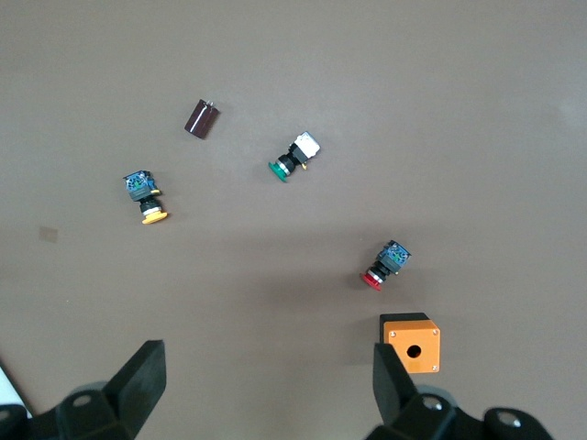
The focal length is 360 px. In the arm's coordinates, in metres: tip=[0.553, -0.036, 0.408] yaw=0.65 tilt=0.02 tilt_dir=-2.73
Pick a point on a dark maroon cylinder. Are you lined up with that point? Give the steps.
Dark maroon cylinder: pixel (204, 115)
Where the gripper would land: (291, 230)
Error right in the picture: about -0.124 m
Error up in the picture: about 0.179 m
Picture right, in the arm's axes = (cos(yaw), sin(yaw)) = (cos(0.65), sin(0.65)) = (0.796, 0.605)
Picture up, in the arm's axes = (-sin(yaw), cos(yaw)) = (-0.605, 0.796)
Move = error right * picture right + error up * picture up = -0.124 * (0.796, 0.605) + 0.179 * (-0.605, 0.796) = (-0.207, 0.067) m
Goal = tip + move = (0.553, -0.036) + (-0.207, 0.067) = (0.346, 0.031) m
Length of the move = sqrt((-0.207)^2 + 0.067^2) = 0.218 m
Lined up (within 0.02 m)? 0.218 >= 0.02, so no
